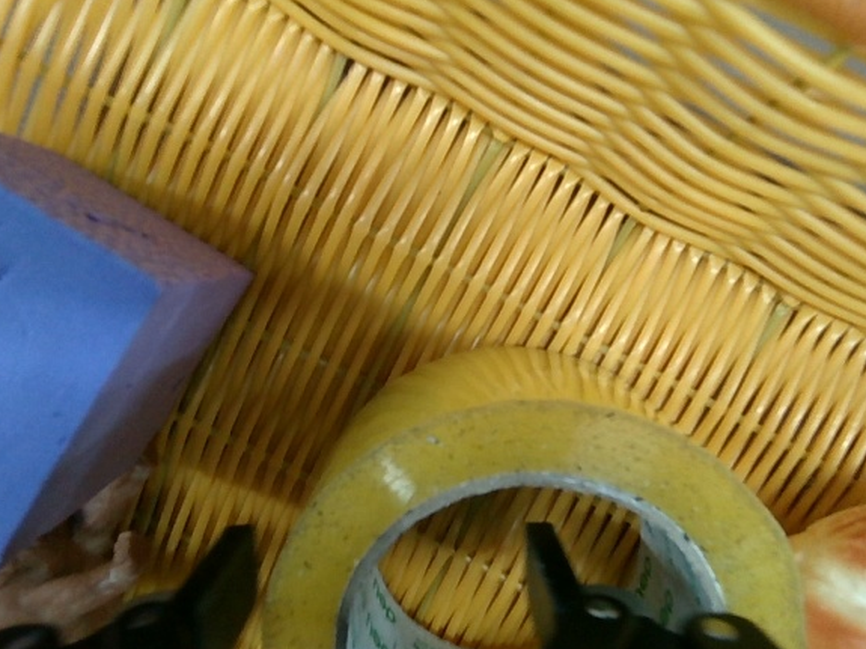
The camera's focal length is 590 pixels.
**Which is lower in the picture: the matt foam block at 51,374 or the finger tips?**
the finger tips

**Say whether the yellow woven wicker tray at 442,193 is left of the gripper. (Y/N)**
N

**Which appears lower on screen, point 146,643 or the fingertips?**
point 146,643

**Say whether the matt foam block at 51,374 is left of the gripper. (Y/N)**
Y

